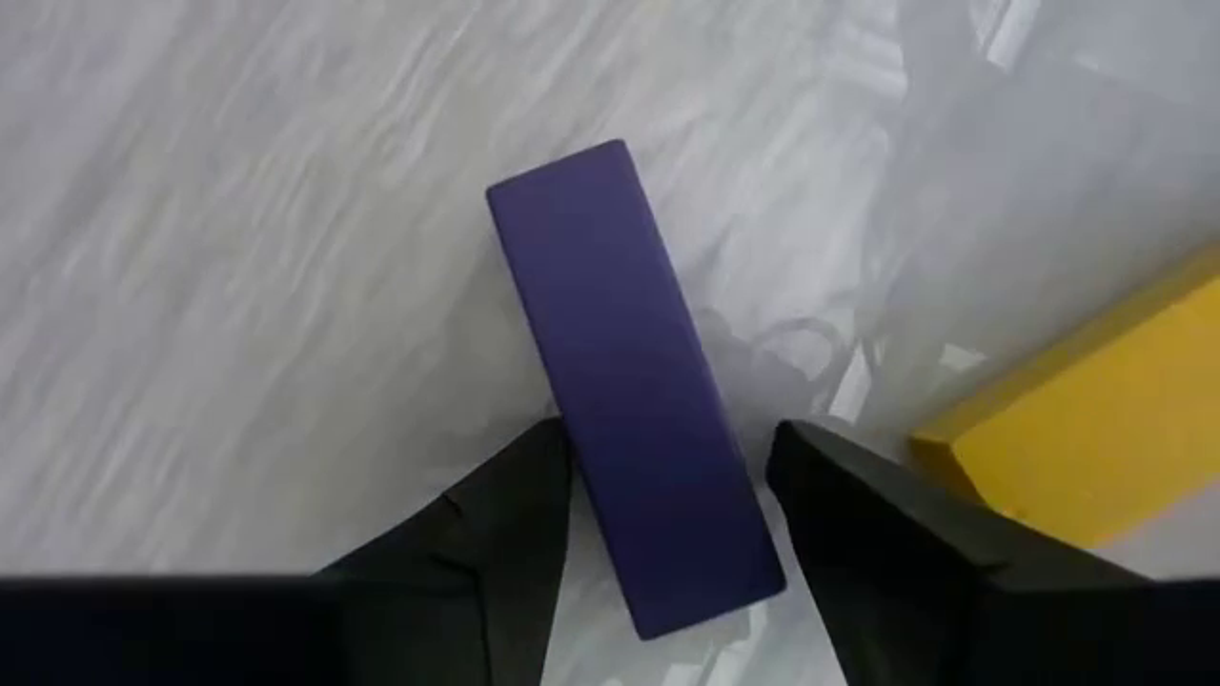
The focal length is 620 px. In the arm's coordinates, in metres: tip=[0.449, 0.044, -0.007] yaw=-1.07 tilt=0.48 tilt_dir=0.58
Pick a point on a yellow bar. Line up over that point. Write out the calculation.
Yellow bar: at (1095, 412)
Spot straight below the gripper: (664, 448)
Gap right in the image ≈ 0.058 m
Gap up in the image ≈ 0.006 m
Image right, in the arm's axes = (cos(yaw), sin(yaw)) = (cos(-1.07), sin(-1.07)) = (0.480, -0.877)
Image up, in the arm's axes = (-sin(yaw), cos(yaw)) = (0.877, 0.480)
Move = gap right · image right + gap up · image up = 0.058 · (0.480, -0.877) + 0.006 · (0.877, 0.480) = (0.033, -0.048) m
New position = tip + move = (0.449, 0.044) + (0.033, -0.048) = (0.482, -0.004) m
Length of the move = √(0.033² + (-0.048)²) = 0.058 m
Lined up before the move (within 0.02 m)? 0.058 ≥ 0.02, so no
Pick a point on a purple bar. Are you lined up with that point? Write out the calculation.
Purple bar: at (630, 382)
Spot straight below the gripper: (664, 448)
Gap right in the image ≈ -0.007 m
Gap up in the image ≈ 0.011 m
Image right, in the arm's axes = (cos(yaw), sin(yaw)) = (cos(-1.07), sin(-1.07)) = (0.480, -0.877)
Image up, in the arm's axes = (-sin(yaw), cos(yaw)) = (0.877, 0.480)
Move = gap right · image right + gap up · image up = -0.007 · (0.480, -0.877) + 0.011 · (0.877, 0.480) = (0.006, 0.011) m
New position = tip + move = (0.449, 0.044) + (0.006, 0.011) = (0.455, 0.055) m
Length of the move = √(0.006² + 0.011²) = 0.013 m
Lined up (within 0.02 m)? 0.013 < 0.02, so yes
